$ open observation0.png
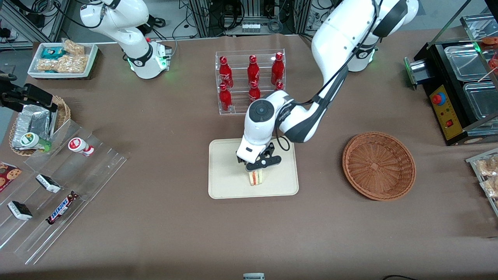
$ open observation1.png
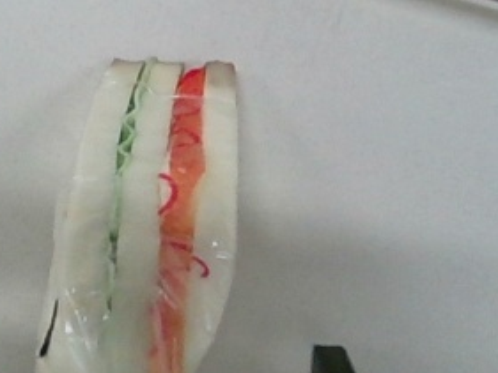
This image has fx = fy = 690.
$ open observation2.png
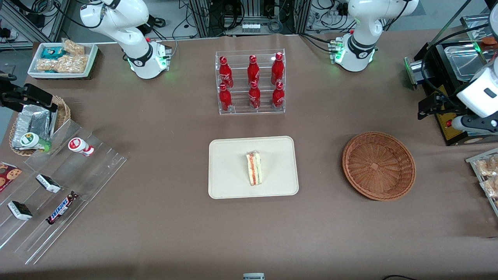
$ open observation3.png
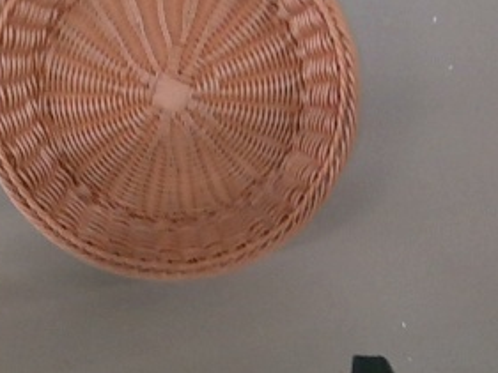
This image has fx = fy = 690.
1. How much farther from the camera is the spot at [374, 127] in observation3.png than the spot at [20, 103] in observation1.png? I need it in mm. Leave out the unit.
351
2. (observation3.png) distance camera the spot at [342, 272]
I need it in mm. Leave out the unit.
627
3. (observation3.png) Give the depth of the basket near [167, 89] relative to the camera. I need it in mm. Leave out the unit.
558
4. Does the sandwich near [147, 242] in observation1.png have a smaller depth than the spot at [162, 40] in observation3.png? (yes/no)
Yes.
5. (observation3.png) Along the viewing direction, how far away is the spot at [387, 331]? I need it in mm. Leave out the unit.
645
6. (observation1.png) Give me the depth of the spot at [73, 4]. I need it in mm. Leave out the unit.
239
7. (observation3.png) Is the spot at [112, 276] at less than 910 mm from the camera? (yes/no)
Yes.
